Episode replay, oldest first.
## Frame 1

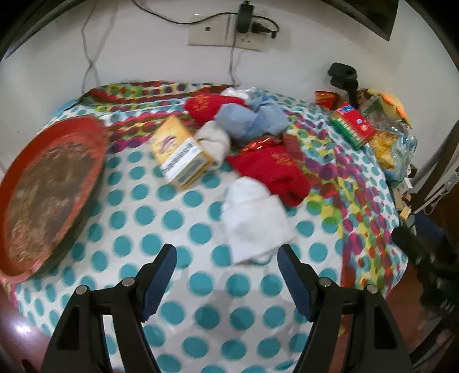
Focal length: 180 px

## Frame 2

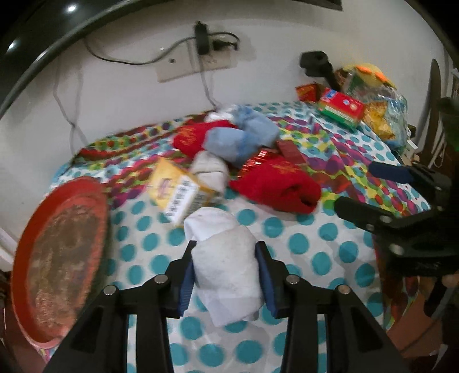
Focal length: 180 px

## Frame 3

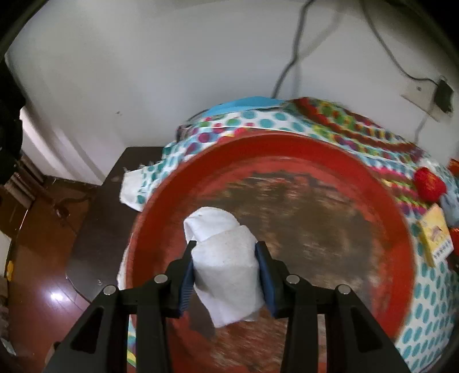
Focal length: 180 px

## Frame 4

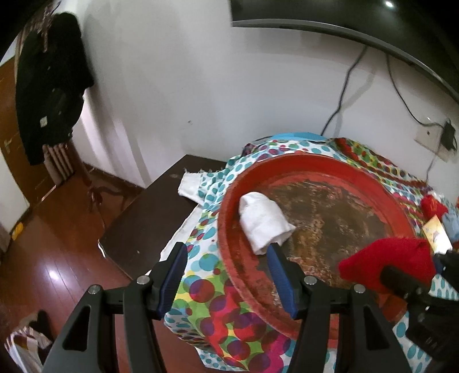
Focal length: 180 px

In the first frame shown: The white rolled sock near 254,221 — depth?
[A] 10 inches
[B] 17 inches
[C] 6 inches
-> [C] 6 inches
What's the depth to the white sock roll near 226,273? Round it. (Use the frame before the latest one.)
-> 4 inches.
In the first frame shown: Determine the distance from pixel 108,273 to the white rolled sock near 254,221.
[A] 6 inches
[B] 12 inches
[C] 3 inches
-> [A] 6 inches
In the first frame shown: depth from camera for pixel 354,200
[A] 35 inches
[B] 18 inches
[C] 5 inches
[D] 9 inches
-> [D] 9 inches
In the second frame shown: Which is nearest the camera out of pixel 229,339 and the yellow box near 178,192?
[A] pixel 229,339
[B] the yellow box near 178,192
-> [A] pixel 229,339
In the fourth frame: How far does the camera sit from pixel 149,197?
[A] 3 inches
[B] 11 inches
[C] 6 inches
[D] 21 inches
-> [D] 21 inches
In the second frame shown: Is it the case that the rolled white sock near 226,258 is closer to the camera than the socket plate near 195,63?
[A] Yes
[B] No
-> [A] Yes
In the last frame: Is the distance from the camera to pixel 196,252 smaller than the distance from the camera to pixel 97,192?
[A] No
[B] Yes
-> [B] Yes
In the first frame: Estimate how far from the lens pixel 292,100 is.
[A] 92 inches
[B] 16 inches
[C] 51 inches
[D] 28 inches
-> [B] 16 inches
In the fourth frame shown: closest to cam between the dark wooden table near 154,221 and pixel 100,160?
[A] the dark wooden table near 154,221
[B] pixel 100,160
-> [A] the dark wooden table near 154,221
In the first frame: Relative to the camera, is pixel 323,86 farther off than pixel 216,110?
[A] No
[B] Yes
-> [B] Yes
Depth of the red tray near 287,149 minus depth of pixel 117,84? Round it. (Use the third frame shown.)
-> -4 inches.
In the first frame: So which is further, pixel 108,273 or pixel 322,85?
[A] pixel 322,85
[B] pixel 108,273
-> [A] pixel 322,85
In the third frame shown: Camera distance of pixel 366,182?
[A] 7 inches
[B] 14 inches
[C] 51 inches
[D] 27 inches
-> [A] 7 inches
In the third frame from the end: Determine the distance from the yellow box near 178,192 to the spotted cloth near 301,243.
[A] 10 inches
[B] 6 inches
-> [B] 6 inches
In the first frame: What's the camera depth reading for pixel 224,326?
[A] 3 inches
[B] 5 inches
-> [B] 5 inches
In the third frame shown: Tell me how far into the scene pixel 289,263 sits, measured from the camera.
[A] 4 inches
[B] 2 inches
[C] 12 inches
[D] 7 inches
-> [D] 7 inches
